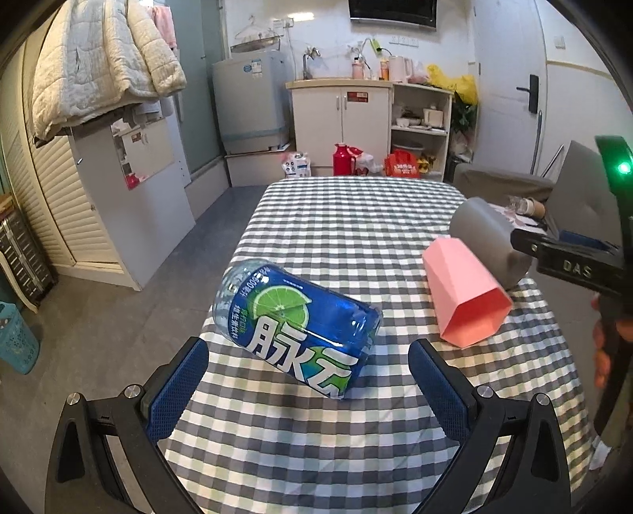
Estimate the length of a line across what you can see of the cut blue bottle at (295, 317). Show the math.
Actual span ≈ 6.0 cm
Edge pixels: (274, 367), (311, 282)
Span in pixels = √((311 - 274)² + (367 - 282)²) = 93 px
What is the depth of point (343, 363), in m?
0.122
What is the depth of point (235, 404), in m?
0.159
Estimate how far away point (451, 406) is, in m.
0.064
